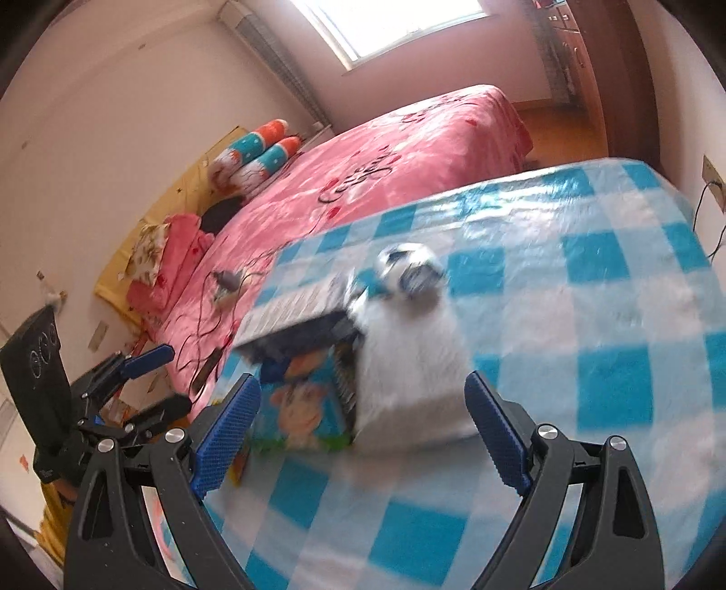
So is the cartoon pack located at 300,404 further from the camera than 10 centimetres, would you say?
Yes.

Does the gap between the lens and the pale packet located at 409,372 exceed 9 centimetres?
Yes.

What is the depth value of the power strip located at 227,286 (cm)?
78.1

How much distance separates the camera from pixel 351,358 (cm)?
23.4

